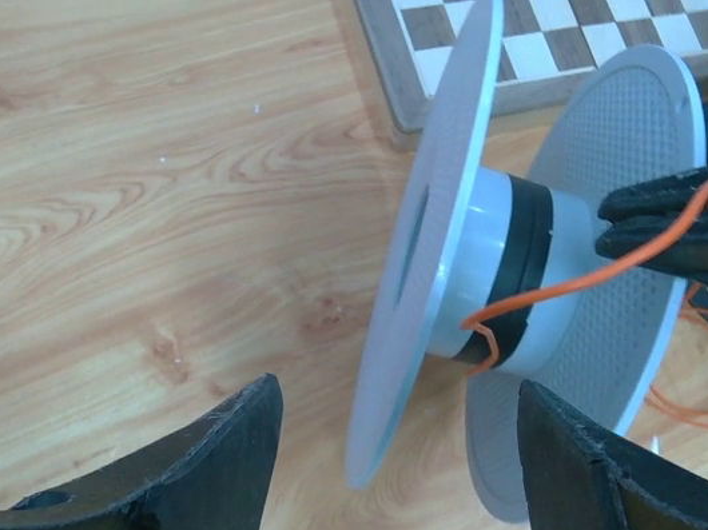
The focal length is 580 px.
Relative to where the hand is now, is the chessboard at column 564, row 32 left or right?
Right

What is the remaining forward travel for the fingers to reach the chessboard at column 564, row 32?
0.31 m

